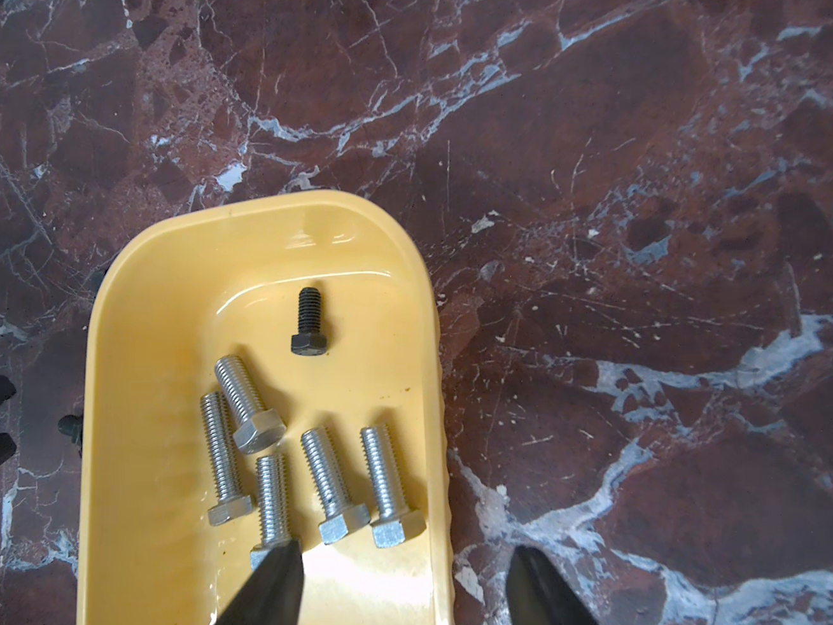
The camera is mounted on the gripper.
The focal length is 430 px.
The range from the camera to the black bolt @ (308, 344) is 22 centimetres.
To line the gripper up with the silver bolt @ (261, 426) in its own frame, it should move 7 centimetres to the left and 5 centimetres down.
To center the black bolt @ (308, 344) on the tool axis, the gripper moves 5 centimetres to the left and 2 centimetres down.
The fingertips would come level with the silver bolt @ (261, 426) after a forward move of 11 centimetres.
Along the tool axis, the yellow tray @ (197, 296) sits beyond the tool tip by 16 centimetres.
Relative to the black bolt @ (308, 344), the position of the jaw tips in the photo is lower.
